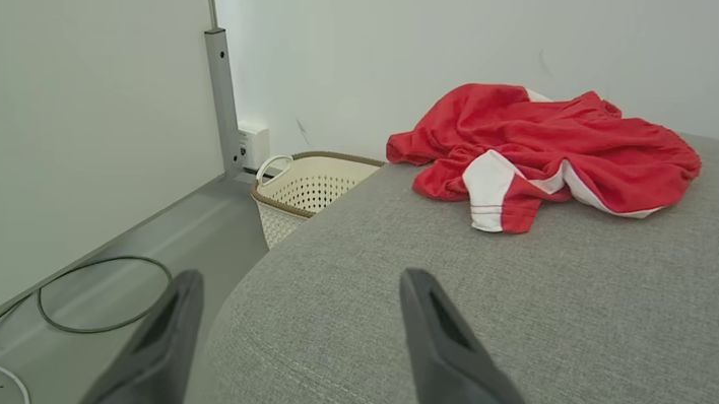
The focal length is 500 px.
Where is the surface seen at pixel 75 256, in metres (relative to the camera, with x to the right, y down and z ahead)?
(-0.469, 0.088, 0.761)

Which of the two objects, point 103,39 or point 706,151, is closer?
point 706,151

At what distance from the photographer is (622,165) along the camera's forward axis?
37.3cm

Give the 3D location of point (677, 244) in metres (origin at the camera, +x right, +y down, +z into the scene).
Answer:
(0.198, 0.027, 0.333)

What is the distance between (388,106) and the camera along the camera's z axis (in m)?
0.88

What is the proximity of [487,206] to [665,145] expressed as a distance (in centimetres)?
15.8

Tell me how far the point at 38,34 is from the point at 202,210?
485 mm

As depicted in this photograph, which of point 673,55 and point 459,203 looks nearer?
point 459,203

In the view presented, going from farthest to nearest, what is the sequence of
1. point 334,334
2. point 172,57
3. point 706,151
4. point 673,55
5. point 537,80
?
point 172,57 > point 537,80 > point 673,55 > point 706,151 > point 334,334

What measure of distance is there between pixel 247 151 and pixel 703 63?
76.5cm

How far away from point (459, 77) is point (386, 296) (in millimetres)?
563

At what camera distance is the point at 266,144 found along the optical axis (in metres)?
1.06

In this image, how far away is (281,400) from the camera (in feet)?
0.95

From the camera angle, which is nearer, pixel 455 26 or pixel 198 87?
pixel 455 26

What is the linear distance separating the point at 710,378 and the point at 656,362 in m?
0.02

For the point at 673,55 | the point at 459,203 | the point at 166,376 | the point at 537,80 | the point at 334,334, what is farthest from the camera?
the point at 537,80

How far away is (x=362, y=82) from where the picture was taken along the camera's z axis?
0.89 meters

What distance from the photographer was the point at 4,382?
2.112ft

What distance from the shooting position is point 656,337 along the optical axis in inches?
10.78

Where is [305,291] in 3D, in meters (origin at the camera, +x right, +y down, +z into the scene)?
(-0.037, 0.061, 0.332)

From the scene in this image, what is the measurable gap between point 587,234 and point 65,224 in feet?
2.39

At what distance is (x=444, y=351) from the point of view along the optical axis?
3.46 inches

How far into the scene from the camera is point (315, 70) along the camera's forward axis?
0.93m
